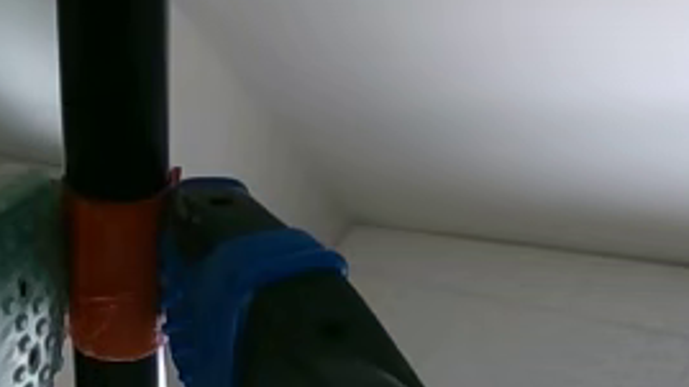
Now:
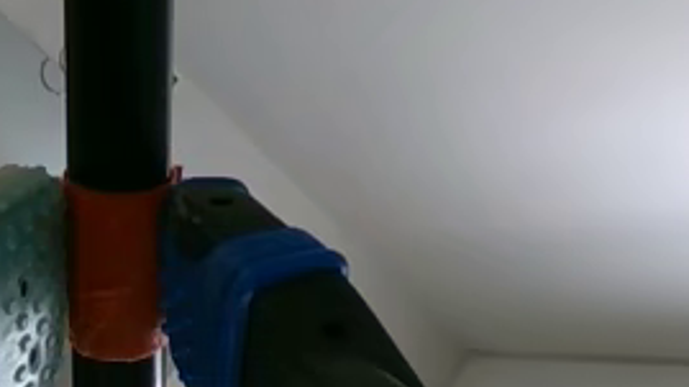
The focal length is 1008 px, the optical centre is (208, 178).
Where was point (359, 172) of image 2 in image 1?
[269, 32]
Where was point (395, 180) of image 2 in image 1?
[304, 43]
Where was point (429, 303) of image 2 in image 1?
[322, 170]
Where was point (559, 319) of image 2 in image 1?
[446, 196]
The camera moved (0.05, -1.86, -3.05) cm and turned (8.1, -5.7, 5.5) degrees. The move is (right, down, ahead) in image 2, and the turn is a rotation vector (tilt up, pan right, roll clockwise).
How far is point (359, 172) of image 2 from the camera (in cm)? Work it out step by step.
In image 1: (269, 32)
Lens distortion: small
Without the rotation = (269, 32) rotated by (-8.1, 5.7, -5.5) degrees = (362, 165)
Shift in y = 165 − 172 = -7 px, too small to triangulate
Depth by eye ≈ 244.3 cm
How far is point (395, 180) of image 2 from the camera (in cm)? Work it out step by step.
In image 1: (304, 43)
Lens distortion: small
Without the rotation = (304, 43) rotated by (-8.1, 5.7, -5.5) degrees = (398, 172)
Shift in y = 172 − 180 = -8 px, too small to triangulate
Depth by eye ≈ 236.6 cm
